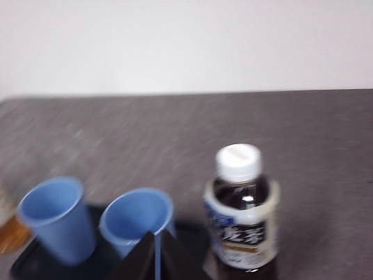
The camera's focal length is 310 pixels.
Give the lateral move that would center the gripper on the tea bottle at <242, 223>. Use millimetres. right 66
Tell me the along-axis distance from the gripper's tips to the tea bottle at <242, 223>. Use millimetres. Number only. 105
